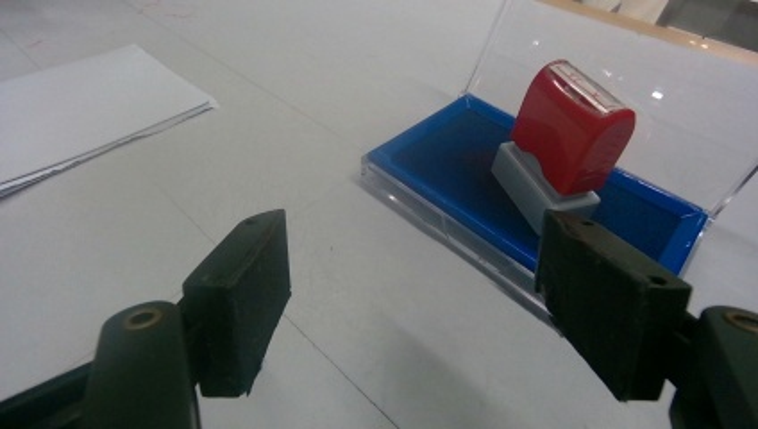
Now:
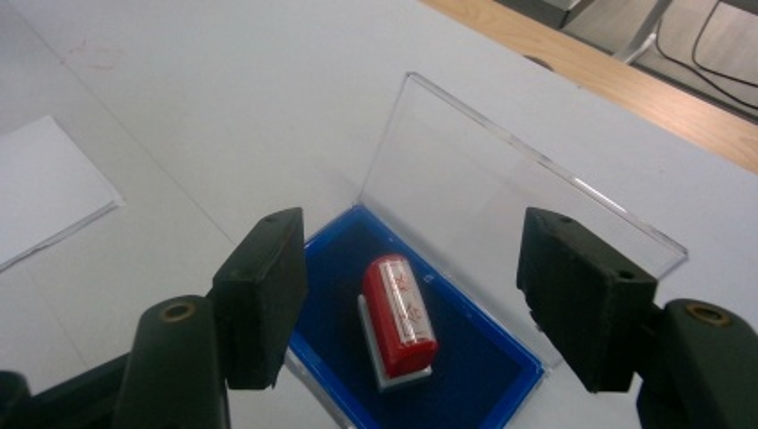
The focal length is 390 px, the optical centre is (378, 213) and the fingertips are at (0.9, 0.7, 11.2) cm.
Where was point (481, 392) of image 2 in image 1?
[647, 236]
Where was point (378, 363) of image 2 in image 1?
[542, 190]
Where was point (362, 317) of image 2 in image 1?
[507, 164]
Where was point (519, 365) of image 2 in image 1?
[678, 215]
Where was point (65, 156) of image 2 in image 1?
[153, 71]
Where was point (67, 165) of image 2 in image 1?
[155, 77]
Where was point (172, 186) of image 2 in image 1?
[265, 95]
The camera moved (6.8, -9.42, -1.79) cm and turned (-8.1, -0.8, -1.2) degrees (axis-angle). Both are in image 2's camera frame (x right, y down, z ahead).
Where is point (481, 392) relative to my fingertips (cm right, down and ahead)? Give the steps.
In image 1: (647, 236)
Lens distortion: small
Corrected for the turn = (647, 236) rotated by (8.1, 0.8, 1.2) degrees = (655, 186)
Disparity in y = 186 - 392 = -206 px
Pixels from centre = 186 - 213 = -27 px
Depth = (focal length · move down - pixels from centre · move ahead) / disparity = (390 · (-9.42) - (-27) · (-1.79)) / (-206) = (-3673.8 - 48.33) / (-206) = -3722.13 / (-206) = 18.1 cm
Right of the camera = (x - centre x) · depth / focal length = (481 - 378) · 18.1 / 390 = 4.8 cm
Down from the camera = (y - centre y) · depth / focal length = (392 - 213) · 18.1 / 390 = 8.3 cm
Offset = (right, down, depth) - fingertips = (4.8, 8.3, 18.1) - (0.9, 0.7, 11.2) = (3.9, 7.6, 6.9) cm
If I closed now, would that point be between the fingertips? no
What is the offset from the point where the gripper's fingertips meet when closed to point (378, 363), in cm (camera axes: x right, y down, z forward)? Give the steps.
In image 1: (542, 190)
Lens distortion: small
Corrected for the turn = (542, 190) rotated by (8.1, 0.8, 1.2) degrees = (553, 137)
Disparity in y = 137 - 363 = -226 px
Pixels from centre = 137 - 213 = -76 px
Depth = (focal length · move down - pixels from centre · move ahead) / disparity = (390 · (-9.42) - (-76) · (-1.79)) / (-226) = (-3673.8 - 136.04) / (-226) = -3809.84 / (-226) = 16.9 cm
Right of the camera = (x - centre x) · depth / focal length = (378 - 378) · 16.9 / 390 = 0.0 cm
Down from the camera = (y - centre y) · depth / focal length = (363 - 213) · 16.9 / 390 = 6.5 cm
Offset = (right, down, depth) - fingertips = (0.0, 6.5, 16.9) - (0.9, 0.7, 11.2) = (-0.9, 5.8, 5.7) cm
If I closed now, would that point be between the fingertips? no
